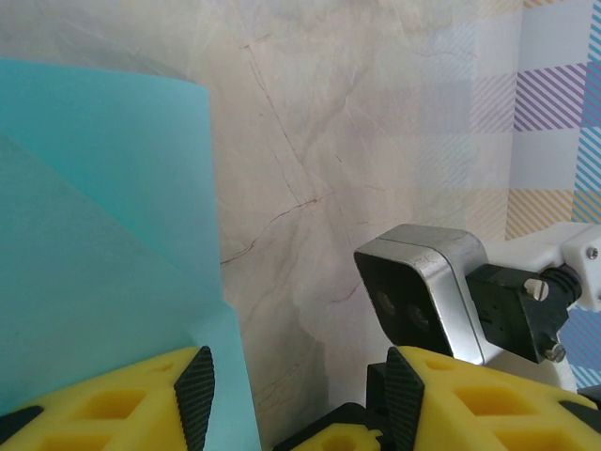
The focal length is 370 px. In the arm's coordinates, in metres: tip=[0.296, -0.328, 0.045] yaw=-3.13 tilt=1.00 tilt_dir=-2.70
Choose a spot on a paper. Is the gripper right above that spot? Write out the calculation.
Paper: pixel (94, 235)
Where the gripper would land: (227, 343)
Gap right in the image ≈ -0.036 m
Gap up in the image ≈ 0.034 m
Image right, in the arm's axes = (cos(yaw), sin(yaw)) = (cos(-3.13), sin(-3.13)) = (-1.000, -0.012)
Image up, in the arm's axes = (-sin(yaw), cos(yaw)) = (0.012, -1.000)
Move = gap right · image right + gap up · image up = -0.036 · (-1.000, -0.012) + 0.034 · (0.012, -1.000) = (0.036, -0.034) m
Goal = tip + move = (0.296, -0.328) + (0.036, -0.034) = (0.332, -0.362) m
Distance to move = √(0.036² + (-0.034)²) = 0.050 m
Lined up (within 0.02 m)? 0.050 ≥ 0.02, so no
